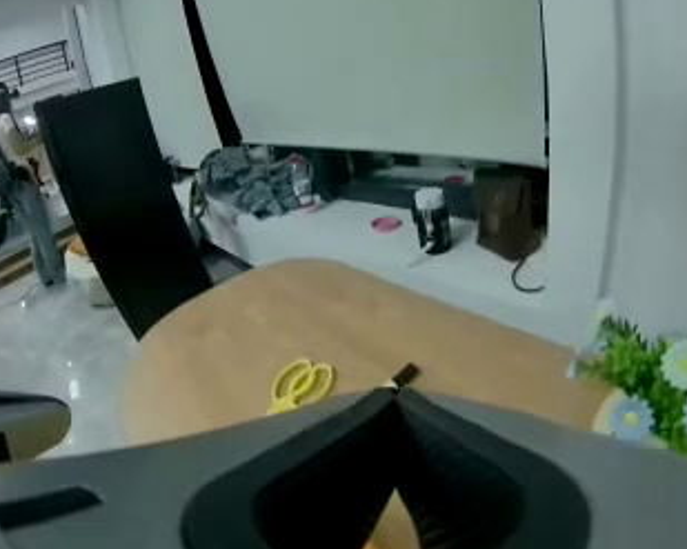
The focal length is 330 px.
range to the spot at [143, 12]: 6.2 feet
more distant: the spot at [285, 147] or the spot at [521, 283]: the spot at [285, 147]
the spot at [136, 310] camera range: 4.3 feet
